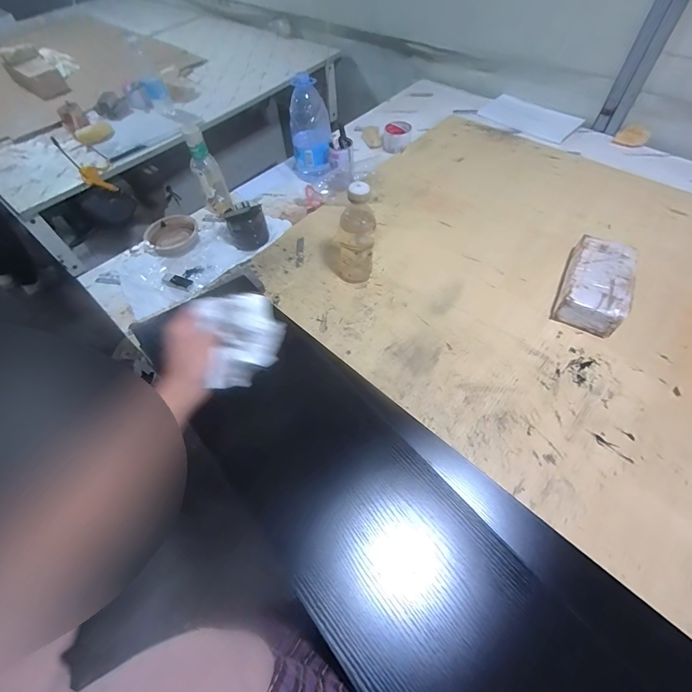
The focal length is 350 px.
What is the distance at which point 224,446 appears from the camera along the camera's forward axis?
0.527 metres

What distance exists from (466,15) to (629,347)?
4.183 feet

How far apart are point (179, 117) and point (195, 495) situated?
1390 mm

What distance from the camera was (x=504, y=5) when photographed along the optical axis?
3.725 ft

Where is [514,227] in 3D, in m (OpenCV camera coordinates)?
(0.415, -0.291, 0.873)

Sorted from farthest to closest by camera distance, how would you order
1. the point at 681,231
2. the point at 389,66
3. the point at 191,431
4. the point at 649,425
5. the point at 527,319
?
the point at 389,66 > the point at 681,231 > the point at 527,319 > the point at 649,425 > the point at 191,431

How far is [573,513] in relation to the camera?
521mm

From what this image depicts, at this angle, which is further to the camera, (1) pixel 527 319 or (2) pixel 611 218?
(2) pixel 611 218

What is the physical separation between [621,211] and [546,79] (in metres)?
0.619

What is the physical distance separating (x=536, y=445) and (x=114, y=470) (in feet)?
1.971

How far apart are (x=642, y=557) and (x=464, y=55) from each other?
156.8cm

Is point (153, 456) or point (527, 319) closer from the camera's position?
point (153, 456)

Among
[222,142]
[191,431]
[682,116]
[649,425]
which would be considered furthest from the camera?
[222,142]

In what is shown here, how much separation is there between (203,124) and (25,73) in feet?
2.543

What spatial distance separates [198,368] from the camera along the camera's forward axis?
43.9 cm

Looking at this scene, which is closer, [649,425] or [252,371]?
[252,371]

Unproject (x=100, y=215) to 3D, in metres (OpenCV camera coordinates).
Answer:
(-0.885, -0.470, 1.274)

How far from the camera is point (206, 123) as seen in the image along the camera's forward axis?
1.273 m

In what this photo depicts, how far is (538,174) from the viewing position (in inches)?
39.23

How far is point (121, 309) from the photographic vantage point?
2.727ft

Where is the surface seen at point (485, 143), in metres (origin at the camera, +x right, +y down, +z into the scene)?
(0.431, -0.624, 1.092)

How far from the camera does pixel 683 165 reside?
3.345ft

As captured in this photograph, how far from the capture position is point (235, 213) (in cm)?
84.7
